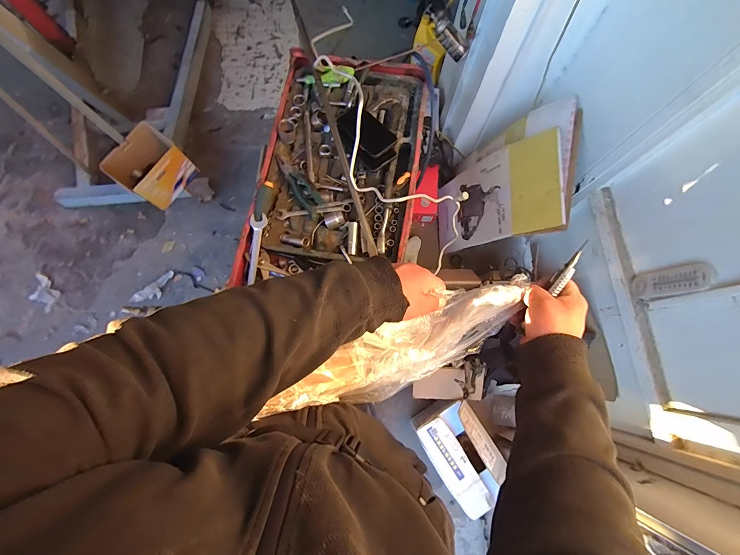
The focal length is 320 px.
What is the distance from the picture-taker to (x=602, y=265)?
3.530ft

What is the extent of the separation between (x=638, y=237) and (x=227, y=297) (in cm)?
112.3

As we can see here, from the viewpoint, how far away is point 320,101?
2.775 ft

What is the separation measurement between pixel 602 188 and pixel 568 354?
2.951ft

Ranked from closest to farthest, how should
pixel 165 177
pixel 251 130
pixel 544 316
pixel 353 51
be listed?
1. pixel 544 316
2. pixel 165 177
3. pixel 251 130
4. pixel 353 51

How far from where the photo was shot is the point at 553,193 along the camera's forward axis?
1033 millimetres

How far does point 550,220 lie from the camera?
1040mm

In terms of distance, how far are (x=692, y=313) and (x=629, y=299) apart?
0.170 meters

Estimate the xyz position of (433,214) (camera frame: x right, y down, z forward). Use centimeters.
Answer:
(30.5, -30.3, 151.5)

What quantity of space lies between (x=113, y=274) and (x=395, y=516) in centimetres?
176.0

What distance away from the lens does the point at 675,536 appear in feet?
2.000

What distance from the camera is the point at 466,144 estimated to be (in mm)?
1515

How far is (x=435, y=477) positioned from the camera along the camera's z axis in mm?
1301

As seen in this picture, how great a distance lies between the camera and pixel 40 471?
17.8cm

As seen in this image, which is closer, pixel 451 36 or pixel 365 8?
pixel 451 36

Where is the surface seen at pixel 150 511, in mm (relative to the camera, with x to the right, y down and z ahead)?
(-127, 136, 183)

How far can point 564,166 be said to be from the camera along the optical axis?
3.380 feet

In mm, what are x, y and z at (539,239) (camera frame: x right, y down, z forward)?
(769, -172, 1436)

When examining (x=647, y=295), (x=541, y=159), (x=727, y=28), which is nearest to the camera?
(x=727, y=28)

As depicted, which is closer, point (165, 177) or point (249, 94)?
point (165, 177)

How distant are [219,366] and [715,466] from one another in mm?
1127

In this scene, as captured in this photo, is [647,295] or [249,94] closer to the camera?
[647,295]

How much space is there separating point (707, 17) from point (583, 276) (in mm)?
726
